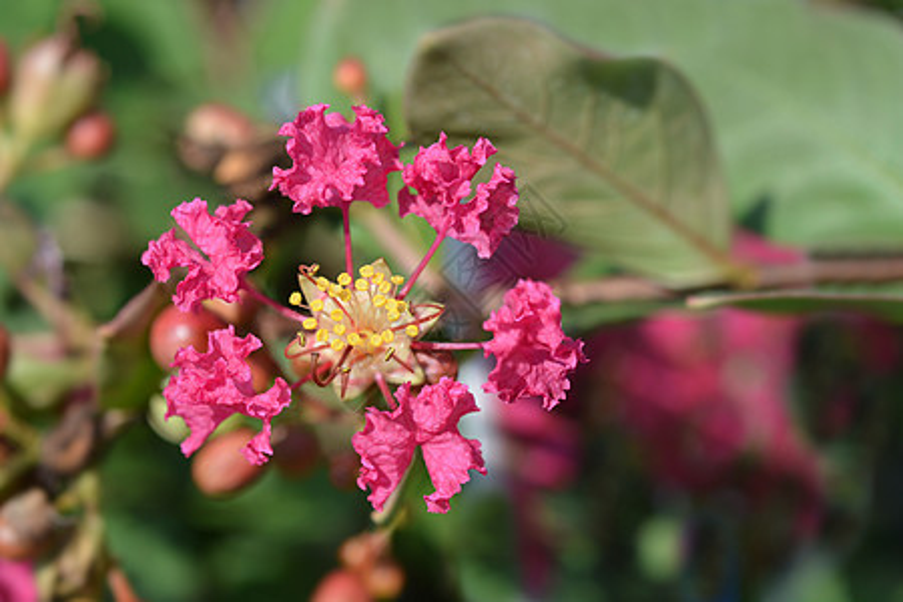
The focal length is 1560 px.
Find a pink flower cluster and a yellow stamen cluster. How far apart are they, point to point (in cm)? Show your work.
Pink flower cluster: pixel (368, 306), depth ≈ 13.5 cm
Yellow stamen cluster: pixel (358, 310), depth ≈ 13.4 cm
Difference across the image ≈ 0.1 cm
Depth difference = 13.5 - 13.4 = 0.1 cm
Distance = √(difference across the image² + depth difference²) = √(0.1² + 0.1²) = 0.1 cm
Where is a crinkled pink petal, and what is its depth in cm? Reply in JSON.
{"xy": [221, 392], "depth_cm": 12.6}
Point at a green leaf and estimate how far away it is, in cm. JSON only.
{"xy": [582, 143], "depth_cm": 14.9}
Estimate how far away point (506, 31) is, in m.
0.141
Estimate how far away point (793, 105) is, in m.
0.173
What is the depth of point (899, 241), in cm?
16.5
